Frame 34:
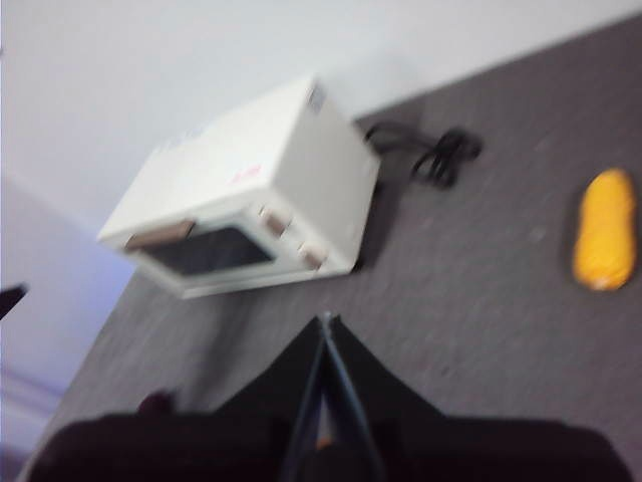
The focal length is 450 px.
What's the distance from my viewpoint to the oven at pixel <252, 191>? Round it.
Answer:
49 cm.
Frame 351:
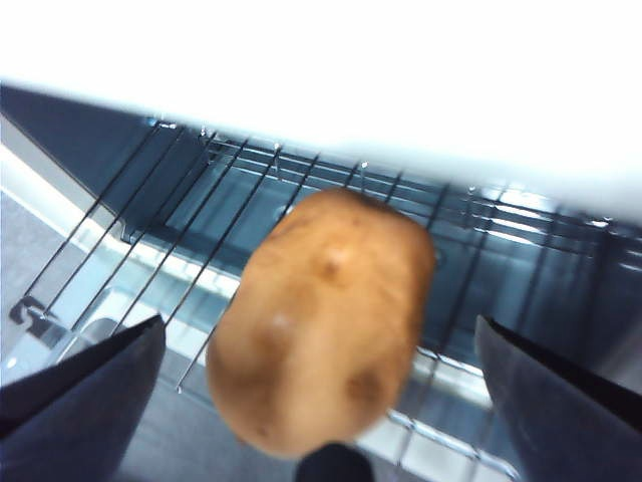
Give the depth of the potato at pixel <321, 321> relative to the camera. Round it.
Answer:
12 cm.
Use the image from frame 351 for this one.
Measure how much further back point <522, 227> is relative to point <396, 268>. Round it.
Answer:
15 cm.
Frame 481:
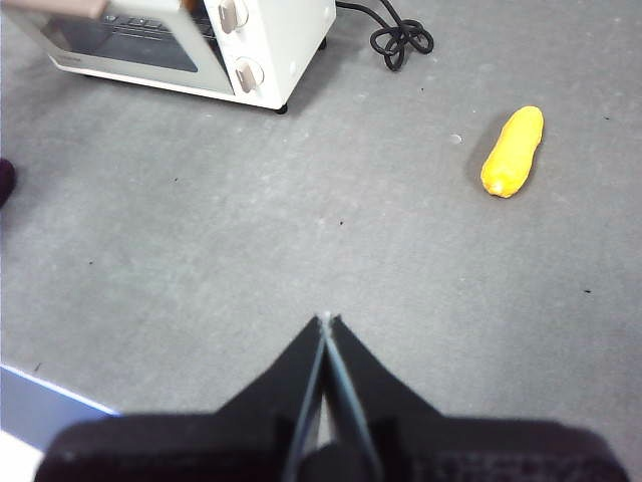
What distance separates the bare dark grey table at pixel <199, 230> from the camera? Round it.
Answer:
51 cm.
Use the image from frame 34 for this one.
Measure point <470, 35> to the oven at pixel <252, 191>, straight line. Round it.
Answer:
45 cm.
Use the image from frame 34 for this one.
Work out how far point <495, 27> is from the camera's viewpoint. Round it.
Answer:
68 cm.
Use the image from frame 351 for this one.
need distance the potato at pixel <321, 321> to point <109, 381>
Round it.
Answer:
5 cm.
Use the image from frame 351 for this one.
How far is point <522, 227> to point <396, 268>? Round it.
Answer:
18 cm.
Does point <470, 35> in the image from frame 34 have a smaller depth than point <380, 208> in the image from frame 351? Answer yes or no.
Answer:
No.
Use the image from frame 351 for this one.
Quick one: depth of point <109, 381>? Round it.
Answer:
10 cm.
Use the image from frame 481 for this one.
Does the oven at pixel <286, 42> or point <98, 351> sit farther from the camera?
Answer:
The oven at pixel <286, 42>.
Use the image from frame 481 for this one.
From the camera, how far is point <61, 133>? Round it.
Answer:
62 cm.
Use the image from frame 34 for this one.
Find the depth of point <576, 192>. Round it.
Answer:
50 cm.
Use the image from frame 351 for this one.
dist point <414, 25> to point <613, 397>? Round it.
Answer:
8 cm.
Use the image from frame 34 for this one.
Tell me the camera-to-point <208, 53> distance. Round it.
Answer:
82 cm.
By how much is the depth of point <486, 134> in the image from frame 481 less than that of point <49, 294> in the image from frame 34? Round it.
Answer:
84 cm.
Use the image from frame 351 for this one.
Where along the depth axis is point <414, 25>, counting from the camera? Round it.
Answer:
6 cm.
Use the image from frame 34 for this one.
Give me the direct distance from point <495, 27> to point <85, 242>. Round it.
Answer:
134 cm.
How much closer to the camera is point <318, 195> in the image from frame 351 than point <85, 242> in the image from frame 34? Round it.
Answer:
132 cm.
